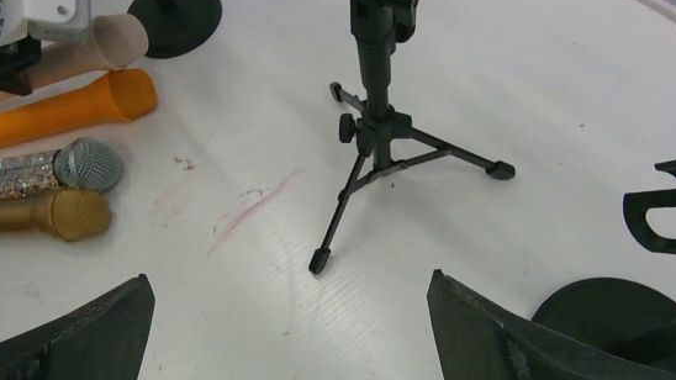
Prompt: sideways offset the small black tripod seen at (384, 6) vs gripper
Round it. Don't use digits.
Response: right by five centimetres

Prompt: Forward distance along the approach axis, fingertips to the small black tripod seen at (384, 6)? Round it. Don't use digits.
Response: sixteen centimetres

